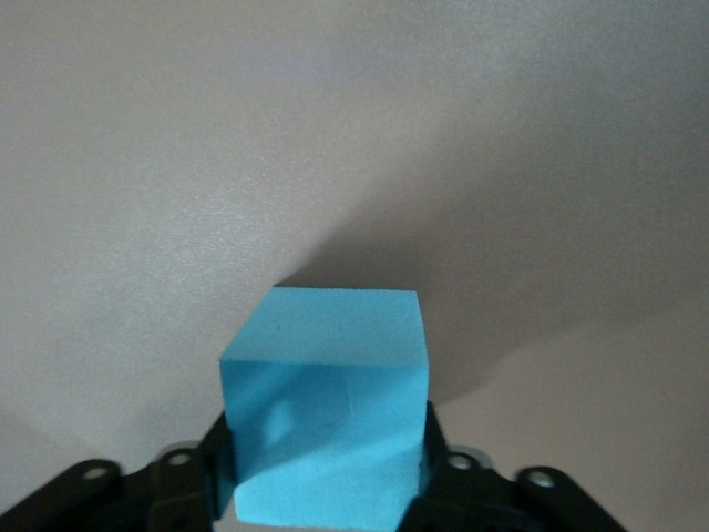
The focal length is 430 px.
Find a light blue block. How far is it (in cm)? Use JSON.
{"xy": [326, 365], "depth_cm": 12.1}
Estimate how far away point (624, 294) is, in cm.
16.5
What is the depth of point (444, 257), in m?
0.166
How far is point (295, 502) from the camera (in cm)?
13.4
